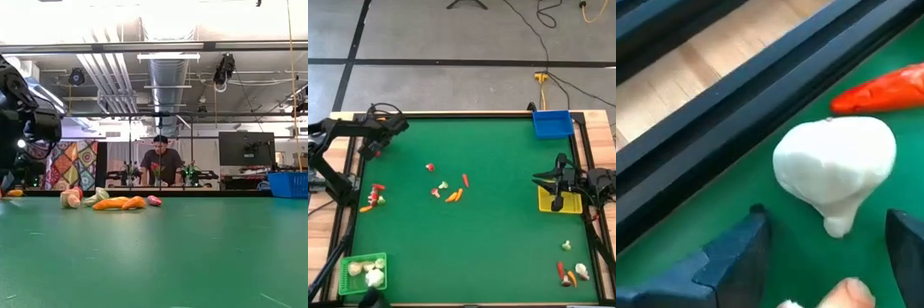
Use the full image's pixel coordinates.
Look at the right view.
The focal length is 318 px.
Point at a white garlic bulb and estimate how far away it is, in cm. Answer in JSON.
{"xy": [834, 168], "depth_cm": 9.2}
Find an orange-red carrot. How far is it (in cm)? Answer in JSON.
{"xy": [905, 84], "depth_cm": 11.8}
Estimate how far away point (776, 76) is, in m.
0.11
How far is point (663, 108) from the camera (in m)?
0.12
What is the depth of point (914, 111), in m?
0.13
